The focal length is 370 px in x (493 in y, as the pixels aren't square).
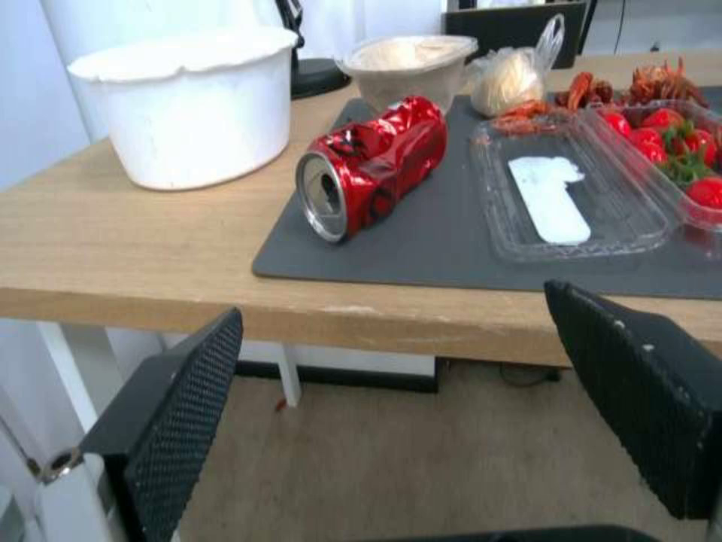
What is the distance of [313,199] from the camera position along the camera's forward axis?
284mm

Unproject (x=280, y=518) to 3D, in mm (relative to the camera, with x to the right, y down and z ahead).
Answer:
(-207, 466, 928)

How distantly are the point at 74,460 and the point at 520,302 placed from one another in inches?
8.74

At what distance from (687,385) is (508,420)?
1113 mm

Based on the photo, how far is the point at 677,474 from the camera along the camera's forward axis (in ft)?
0.226

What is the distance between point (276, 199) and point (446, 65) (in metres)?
0.210

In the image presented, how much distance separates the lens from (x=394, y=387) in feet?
3.854

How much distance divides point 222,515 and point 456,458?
632 millimetres

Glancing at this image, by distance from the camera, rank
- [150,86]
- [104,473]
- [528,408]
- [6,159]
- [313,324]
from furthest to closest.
[528,408], [6,159], [150,86], [313,324], [104,473]

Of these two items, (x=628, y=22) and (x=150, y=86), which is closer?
(x=150, y=86)

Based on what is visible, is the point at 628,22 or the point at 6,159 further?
the point at 628,22

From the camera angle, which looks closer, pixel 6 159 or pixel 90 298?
pixel 90 298

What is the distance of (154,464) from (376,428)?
105.7cm

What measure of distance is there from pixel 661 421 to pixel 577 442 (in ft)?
3.718

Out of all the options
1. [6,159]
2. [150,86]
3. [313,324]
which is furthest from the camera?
[6,159]

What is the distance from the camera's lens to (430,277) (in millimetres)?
251

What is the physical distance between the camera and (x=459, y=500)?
3.018 ft

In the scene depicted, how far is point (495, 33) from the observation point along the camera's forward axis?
0.626 meters

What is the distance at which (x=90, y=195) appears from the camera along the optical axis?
0.405m

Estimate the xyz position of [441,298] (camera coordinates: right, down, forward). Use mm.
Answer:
(52, 12, 238)

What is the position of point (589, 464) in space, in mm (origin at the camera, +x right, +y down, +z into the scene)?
(603, 377, 960)

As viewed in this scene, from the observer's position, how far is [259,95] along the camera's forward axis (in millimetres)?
373

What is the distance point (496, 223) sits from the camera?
0.895ft
